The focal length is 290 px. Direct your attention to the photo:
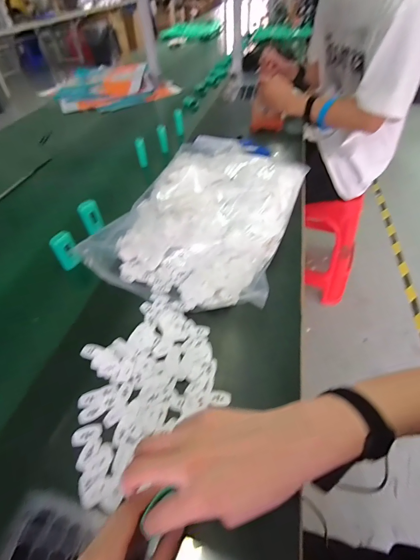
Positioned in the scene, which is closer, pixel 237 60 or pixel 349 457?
pixel 349 457

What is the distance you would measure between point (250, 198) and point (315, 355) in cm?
94.1

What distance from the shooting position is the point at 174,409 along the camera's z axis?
356 millimetres

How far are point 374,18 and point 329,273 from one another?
86.4 cm

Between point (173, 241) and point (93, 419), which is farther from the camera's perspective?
point (173, 241)

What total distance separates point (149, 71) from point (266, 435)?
1.71m

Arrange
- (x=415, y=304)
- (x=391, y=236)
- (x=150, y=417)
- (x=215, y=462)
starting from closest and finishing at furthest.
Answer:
(x=215, y=462), (x=150, y=417), (x=415, y=304), (x=391, y=236)

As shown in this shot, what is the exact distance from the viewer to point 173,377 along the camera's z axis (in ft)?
1.25

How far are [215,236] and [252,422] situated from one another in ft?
1.13

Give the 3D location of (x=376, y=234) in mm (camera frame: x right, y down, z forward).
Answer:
(991, -275, 1699)

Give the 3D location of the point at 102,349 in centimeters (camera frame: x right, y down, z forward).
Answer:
(-15.2, 9.8, 40.8)

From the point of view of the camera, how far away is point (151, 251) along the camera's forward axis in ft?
1.73

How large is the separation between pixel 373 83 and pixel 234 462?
2.926 feet

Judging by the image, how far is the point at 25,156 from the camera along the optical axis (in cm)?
142.5

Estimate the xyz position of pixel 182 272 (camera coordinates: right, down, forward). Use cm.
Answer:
(-4.8, -1.3, 49.7)

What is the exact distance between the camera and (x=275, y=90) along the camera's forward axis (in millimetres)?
882

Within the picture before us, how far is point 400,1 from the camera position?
617mm

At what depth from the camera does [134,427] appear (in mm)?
344

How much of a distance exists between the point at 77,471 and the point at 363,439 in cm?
28.9

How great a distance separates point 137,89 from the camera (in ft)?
4.24

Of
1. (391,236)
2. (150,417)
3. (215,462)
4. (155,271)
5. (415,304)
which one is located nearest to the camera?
(215,462)

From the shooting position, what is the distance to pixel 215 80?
4.259 feet

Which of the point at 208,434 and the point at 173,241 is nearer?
the point at 208,434
